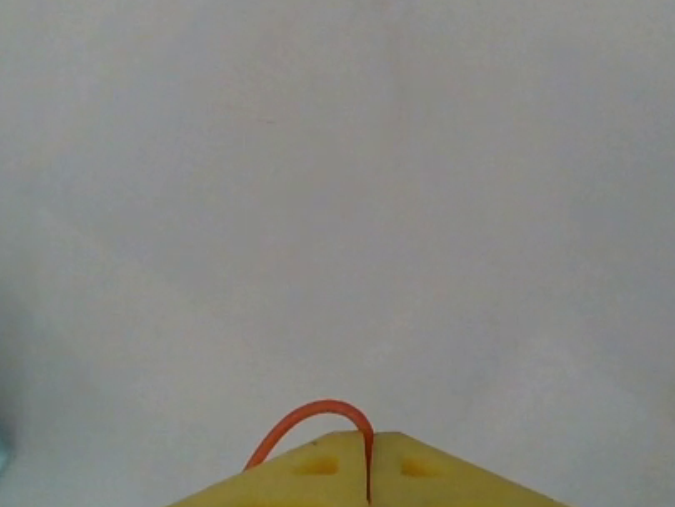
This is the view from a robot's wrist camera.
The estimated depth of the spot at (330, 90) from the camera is 0.252 metres.
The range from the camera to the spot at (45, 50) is 0.328 metres.
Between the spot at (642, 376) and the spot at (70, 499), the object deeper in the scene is the spot at (70, 499).
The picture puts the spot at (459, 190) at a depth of 0.215 metres.
